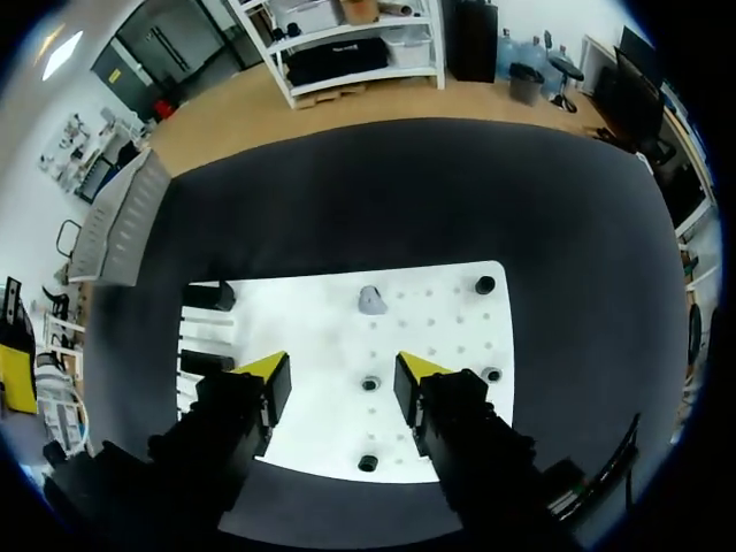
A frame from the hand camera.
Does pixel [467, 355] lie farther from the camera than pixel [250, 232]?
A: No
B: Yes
A
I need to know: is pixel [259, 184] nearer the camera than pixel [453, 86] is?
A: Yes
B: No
A
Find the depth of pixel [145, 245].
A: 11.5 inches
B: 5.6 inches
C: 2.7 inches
A
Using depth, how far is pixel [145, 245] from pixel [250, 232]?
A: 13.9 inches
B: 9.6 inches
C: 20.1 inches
B
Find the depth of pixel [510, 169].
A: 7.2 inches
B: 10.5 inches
A
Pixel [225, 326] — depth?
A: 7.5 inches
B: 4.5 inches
A
